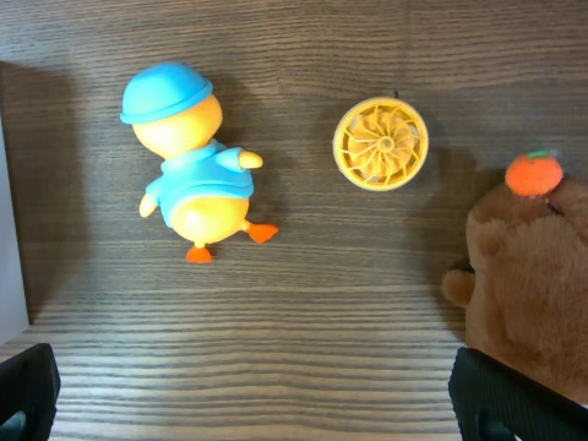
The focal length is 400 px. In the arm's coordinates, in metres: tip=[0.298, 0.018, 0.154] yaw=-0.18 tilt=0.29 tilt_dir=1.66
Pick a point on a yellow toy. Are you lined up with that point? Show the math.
Yellow toy: pixel (202, 190)
Where the gripper would land: (279, 235)
Offset right in the picture ~ -0.039 m
Offset up in the picture ~ 0.032 m
Picture right, in the arm's axes = (cos(yaw), sin(yaw)) = (cos(-0.18), sin(-0.18)) = (0.984, -0.179)
Picture up, in the arm's axes = (-sin(yaw), cos(yaw)) = (0.179, 0.984)
Move = offset right * picture right + offset up * picture up = -0.039 * (0.984, -0.179) + 0.032 * (0.179, 0.984) = (-0.033, 0.038) m
Target = tip + move = (0.298, 0.018) + (-0.033, 0.038) = (0.265, 0.056) m
Distance to move = sqrt((-0.033)**2 + 0.038**2) = 0.050 m
Lined up (within 0.02 m)? 0.050 >= 0.02, so no
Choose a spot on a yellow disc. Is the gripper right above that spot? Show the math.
Yellow disc: pixel (381, 140)
Where the gripper would land: (279, 235)
Offset right in the picture ~ 0.056 m
Offset up in the picture ~ 0.059 m
Picture right, in the arm's axes = (cos(yaw), sin(yaw)) = (cos(-0.18), sin(-0.18)) = (0.984, -0.179)
Picture up, in the arm's axes = (-sin(yaw), cos(yaw)) = (0.179, 0.984)
Move = offset right * picture right + offset up * picture up = 0.056 * (0.984, -0.179) + 0.059 * (0.179, 0.984) = (0.066, 0.048) m
Target = tip + move = (0.298, 0.018) + (0.066, 0.048) = (0.364, 0.066) m
Distance to move = sqrt(0.066**2 + 0.048**2) = 0.082 m
Lined up (within 0.02 m)? 0.082 >= 0.02, so no
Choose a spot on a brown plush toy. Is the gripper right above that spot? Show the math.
Brown plush toy: pixel (556, 294)
Where the gripper would land: (279, 235)
Offset right in the picture ~ 0.126 m
Offset up in the picture ~ -0.011 m
Picture right, in the arm's axes = (cos(yaw), sin(yaw)) = (cos(-0.18), sin(-0.18)) = (0.984, -0.179)
Picture up, in the arm's axes = (-sin(yaw), cos(yaw)) = (0.179, 0.984)
Move = offset right * picture right + offset up * picture up = 0.126 * (0.984, -0.179) + (-0.011) * (0.179, 0.984) = (0.122, -0.033) m
Target = tip + move = (0.298, 0.018) + (0.122, -0.033) = (0.420, -0.015) m
Distance to move = sqrt(0.122**2 + (-0.033)**2) = 0.126 m
Lined up (within 0.02 m)? 0.126 >= 0.02, so no
